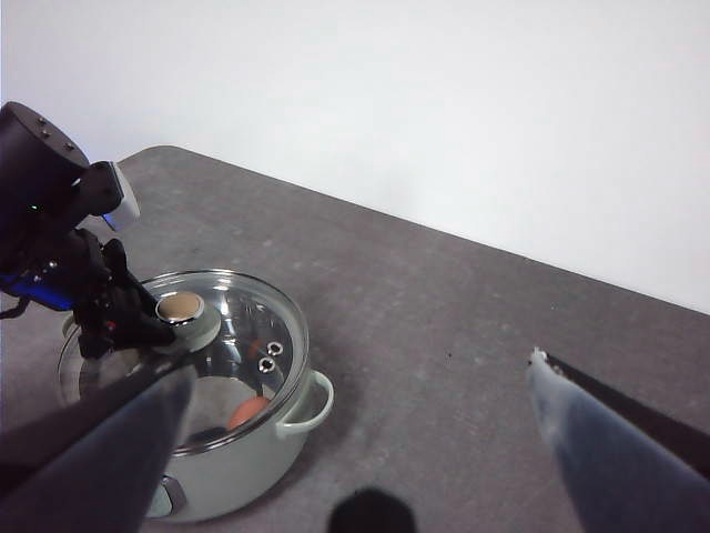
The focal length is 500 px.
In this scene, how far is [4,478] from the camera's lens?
6.8 cm

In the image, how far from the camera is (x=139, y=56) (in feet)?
3.219

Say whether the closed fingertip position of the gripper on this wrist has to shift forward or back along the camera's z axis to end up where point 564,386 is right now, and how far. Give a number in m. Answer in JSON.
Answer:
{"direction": "back", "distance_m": 0.022}

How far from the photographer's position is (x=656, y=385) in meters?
0.681

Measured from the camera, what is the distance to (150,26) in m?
0.931

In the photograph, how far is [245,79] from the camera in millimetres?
916

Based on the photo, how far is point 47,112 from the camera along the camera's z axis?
1180 mm

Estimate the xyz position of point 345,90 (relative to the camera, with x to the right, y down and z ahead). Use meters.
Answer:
(-0.031, -0.295, 0.846)

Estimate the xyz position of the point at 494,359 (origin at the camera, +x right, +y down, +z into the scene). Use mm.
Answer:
(182, 131, 698)

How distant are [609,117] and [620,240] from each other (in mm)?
203

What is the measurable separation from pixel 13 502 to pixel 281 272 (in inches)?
28.96

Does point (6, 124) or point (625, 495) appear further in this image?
point (6, 124)

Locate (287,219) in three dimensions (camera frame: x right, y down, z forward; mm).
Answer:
(-139, -84, 916)

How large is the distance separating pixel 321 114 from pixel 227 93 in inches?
7.81

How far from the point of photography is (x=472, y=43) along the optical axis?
2.349ft

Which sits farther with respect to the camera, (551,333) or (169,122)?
(169,122)

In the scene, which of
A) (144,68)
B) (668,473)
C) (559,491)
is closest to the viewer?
(668,473)

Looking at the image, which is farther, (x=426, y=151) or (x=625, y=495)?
(x=426, y=151)

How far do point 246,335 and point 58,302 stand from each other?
0.718 feet

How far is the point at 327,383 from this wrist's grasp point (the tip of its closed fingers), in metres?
0.373

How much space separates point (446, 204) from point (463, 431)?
42.1 centimetres

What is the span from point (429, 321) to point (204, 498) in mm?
401

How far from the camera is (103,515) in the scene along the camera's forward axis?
0.296 ft

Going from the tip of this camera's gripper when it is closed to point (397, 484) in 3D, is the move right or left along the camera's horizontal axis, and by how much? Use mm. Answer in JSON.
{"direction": "right", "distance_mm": 37}

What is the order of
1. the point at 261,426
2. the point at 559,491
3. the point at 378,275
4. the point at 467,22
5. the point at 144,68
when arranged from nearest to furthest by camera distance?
the point at 261,426 < the point at 559,491 < the point at 467,22 < the point at 378,275 < the point at 144,68

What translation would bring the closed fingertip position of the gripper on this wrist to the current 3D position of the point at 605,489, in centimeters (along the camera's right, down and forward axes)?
(4.8, 1.8, -3.5)

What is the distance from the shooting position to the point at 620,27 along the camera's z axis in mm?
628
